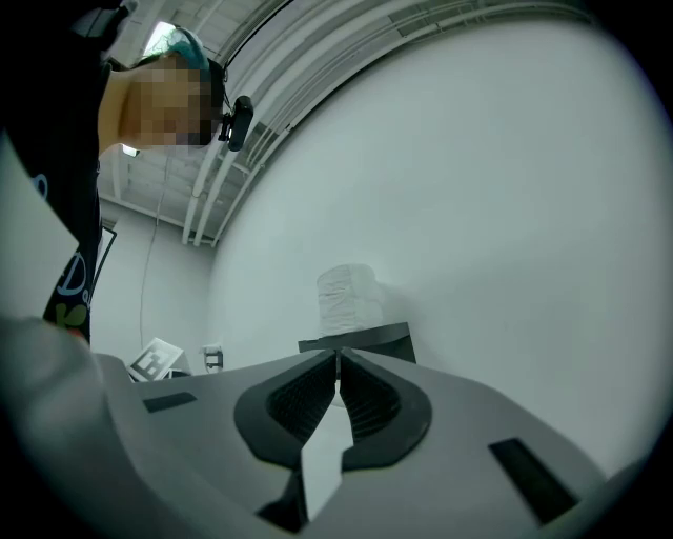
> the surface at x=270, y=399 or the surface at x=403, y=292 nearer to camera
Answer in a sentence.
Of the surface at x=270, y=399 and the surface at x=403, y=292, nearest the camera position is the surface at x=270, y=399.
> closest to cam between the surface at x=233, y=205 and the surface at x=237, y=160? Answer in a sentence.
Of the surface at x=233, y=205 and the surface at x=237, y=160, nearest the camera position is the surface at x=237, y=160.
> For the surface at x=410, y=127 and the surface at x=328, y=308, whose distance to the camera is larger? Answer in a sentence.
Between the surface at x=410, y=127 and the surface at x=328, y=308, the one lying at greater depth is the surface at x=410, y=127.
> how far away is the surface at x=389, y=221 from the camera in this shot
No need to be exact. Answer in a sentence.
The surface at x=389, y=221 has a depth from the camera of 13 inches.
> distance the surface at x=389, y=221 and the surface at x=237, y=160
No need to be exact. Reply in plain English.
Straight-line distance, the surface at x=389, y=221 to the surface at x=237, y=160: 67 inches.
